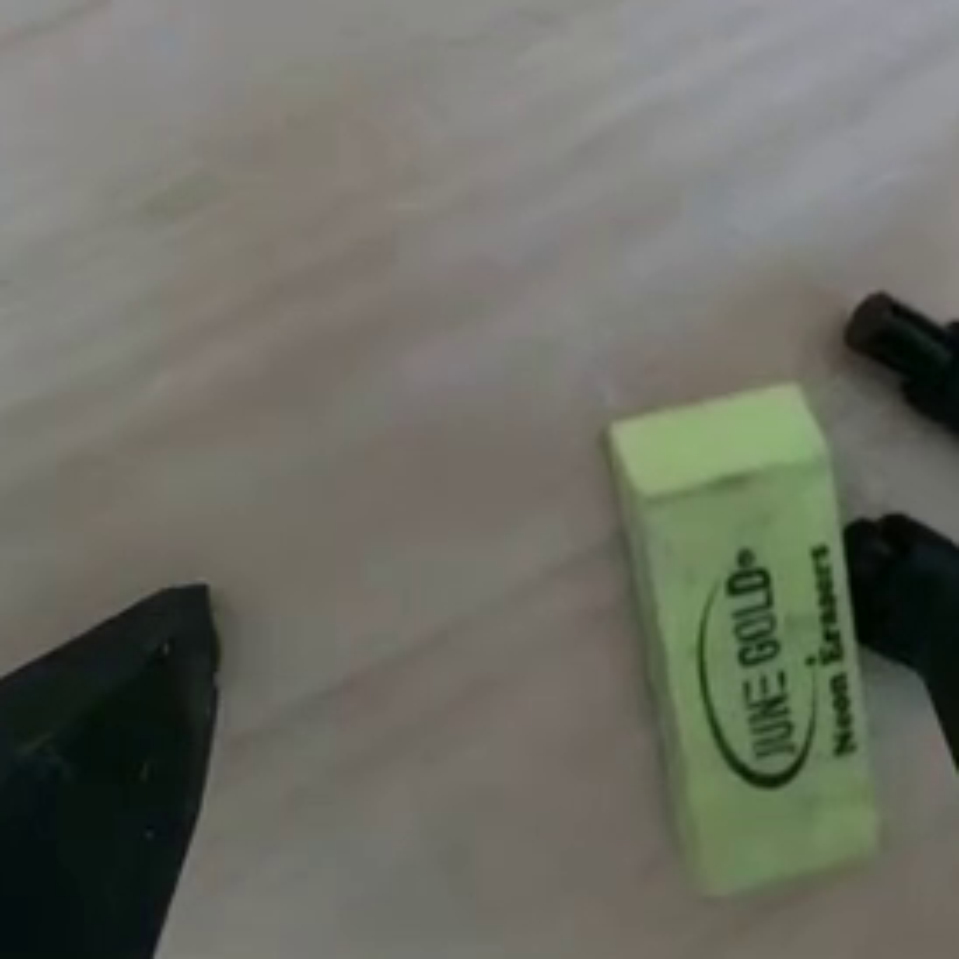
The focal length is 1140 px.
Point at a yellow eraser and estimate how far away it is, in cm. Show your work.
Location: (722, 460)
Edges: (650, 658), (850, 623)
Apparent size = sqrt((850 - 650)**2 + (658 - 623)**2) = 203 px
Actual size ~ 2.0 cm
Depth = focal length * actual size / apparent size = 1140 * 2.0 / 203 = 11.2 cm
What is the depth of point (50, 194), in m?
0.099
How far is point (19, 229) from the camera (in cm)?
9.9
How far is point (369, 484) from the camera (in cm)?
10.8
